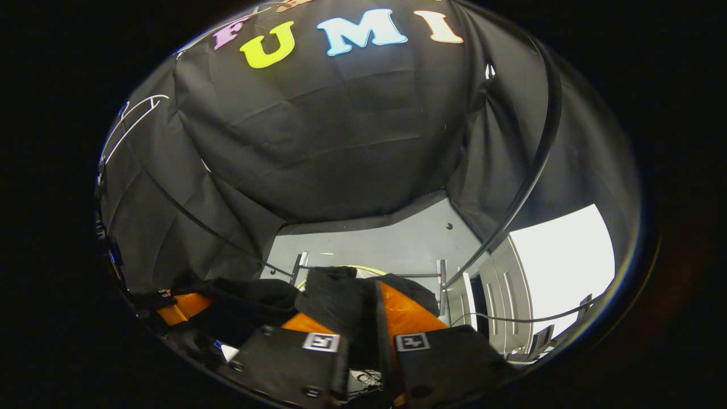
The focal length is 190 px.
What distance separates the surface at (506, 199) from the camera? Close to 68.1 cm.
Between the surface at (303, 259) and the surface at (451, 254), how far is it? ~83.8 cm
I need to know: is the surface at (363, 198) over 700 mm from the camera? Yes.
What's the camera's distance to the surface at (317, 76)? It's 51.0 cm away.
